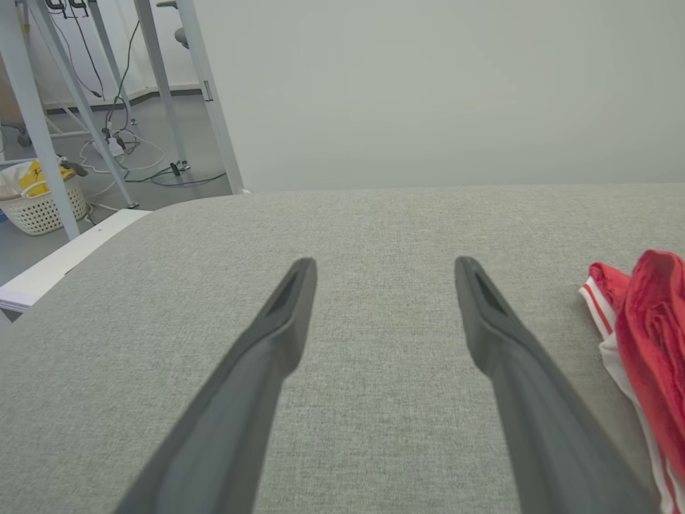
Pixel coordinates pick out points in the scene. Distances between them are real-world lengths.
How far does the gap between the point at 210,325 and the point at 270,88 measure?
0.489 meters

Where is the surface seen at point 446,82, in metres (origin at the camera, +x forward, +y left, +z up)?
(0.547, -0.172, 0.289)

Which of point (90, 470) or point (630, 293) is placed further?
point (90, 470)

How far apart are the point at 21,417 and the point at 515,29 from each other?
0.693 meters

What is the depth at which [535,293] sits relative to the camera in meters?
0.246

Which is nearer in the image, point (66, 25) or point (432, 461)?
point (432, 461)

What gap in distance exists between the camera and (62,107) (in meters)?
2.451

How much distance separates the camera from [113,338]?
0.900 ft

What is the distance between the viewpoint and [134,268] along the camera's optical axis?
0.352m

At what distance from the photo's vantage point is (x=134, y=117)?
2442mm

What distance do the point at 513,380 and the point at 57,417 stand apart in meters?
0.275

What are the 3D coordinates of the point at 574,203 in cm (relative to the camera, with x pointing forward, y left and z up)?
(35.0, -25.0, 5.7)

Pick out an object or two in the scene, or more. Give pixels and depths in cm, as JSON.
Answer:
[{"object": "white basket", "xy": [36, 203], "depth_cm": 121.9}]

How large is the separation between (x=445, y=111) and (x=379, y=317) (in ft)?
1.526

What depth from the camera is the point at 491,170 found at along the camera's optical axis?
623 millimetres

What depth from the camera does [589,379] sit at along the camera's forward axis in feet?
0.626

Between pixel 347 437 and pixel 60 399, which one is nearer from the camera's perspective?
pixel 347 437

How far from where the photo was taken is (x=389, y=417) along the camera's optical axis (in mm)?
194
